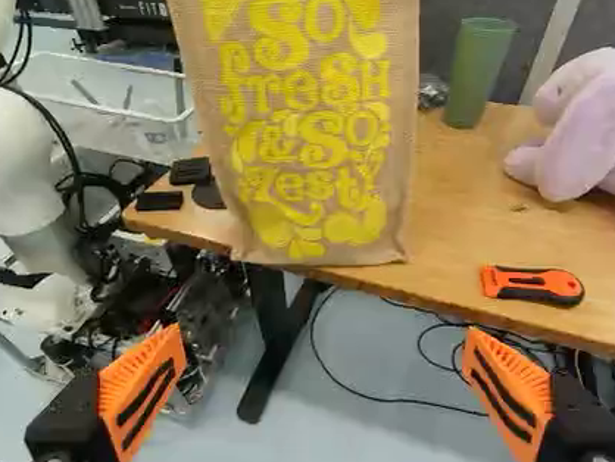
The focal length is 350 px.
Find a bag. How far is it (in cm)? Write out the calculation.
Pixel: (302, 116)
Opposite edges: (190, 80), (418, 80)
Size in pixels = 418 - 190 = 228 px
Physical size: about 21.2 cm
Depth = focal length * physical size / size in pixels = 350 * 21.2 / 228 = 32.5 cm
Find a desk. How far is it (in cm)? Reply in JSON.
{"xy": [449, 234], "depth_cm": 47.5}
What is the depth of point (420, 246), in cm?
46.0
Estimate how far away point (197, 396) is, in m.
0.99
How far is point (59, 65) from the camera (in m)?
0.85
